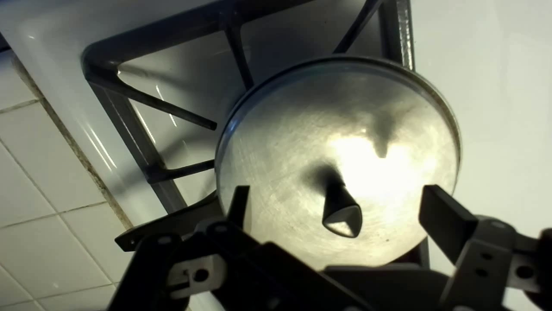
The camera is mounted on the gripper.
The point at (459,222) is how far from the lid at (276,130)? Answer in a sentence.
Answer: My estimate is 4.1 in.
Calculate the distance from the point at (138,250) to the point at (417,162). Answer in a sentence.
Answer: It comes to 6.3 in.
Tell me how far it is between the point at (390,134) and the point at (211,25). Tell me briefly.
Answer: Roughly 6.2 in in a straight line.
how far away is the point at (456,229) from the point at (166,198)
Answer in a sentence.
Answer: The distance is about 10.8 in.
